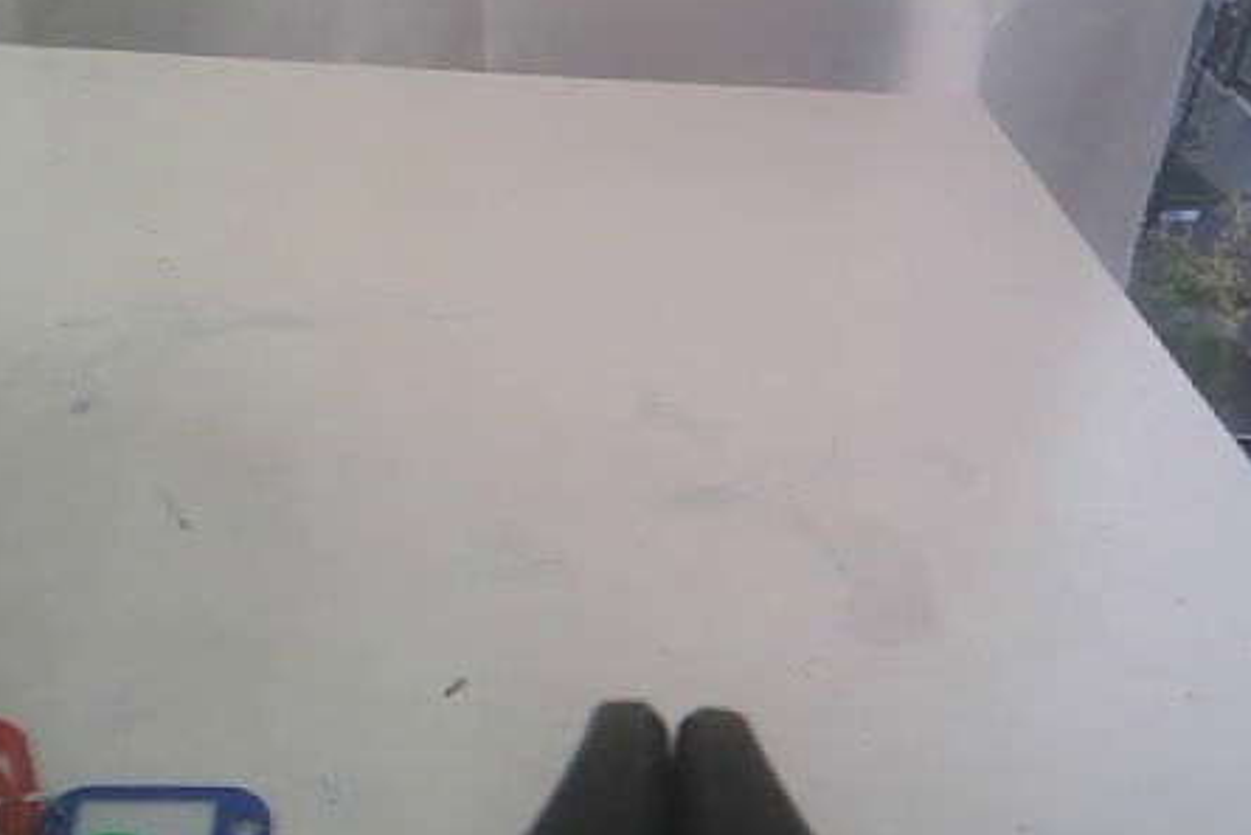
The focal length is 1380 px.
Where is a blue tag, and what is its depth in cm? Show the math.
Location: (209, 827)
Edge pixels: (46, 822), (268, 833)
Size in pixels = √((268 - 46)² + (833 - 822)²) = 222 px
Physical size ≈ 4.6 cm
Distance = focal length · physical size / size in pixels = 1380 · 4.6 / 222 = 28.6 cm
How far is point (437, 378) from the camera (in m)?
0.47
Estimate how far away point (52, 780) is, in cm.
31.3
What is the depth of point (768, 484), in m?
0.43
